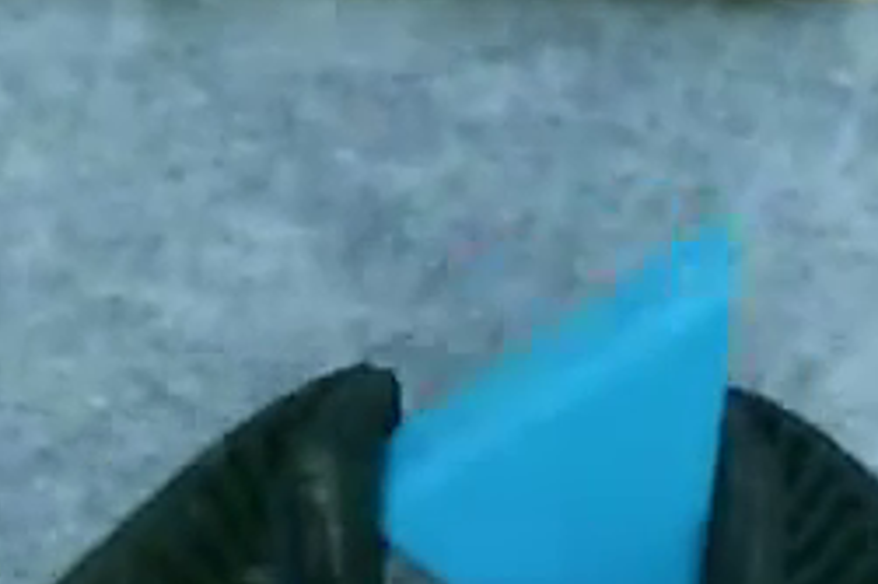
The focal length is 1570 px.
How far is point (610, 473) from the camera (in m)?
0.113
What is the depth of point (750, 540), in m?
0.108
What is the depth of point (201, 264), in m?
0.125
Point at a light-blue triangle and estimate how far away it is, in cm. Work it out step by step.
Location: (554, 480)
Endpoints: (389, 459), (712, 498)
Apparent size = sqrt((712 - 389)^2 + (498 - 459)^2) = 325 px
Physical size: about 2.3 cm
Distance from the camera = focal length * physical size / apparent size = 1570 * 2.3 / 325 = 11.1 cm
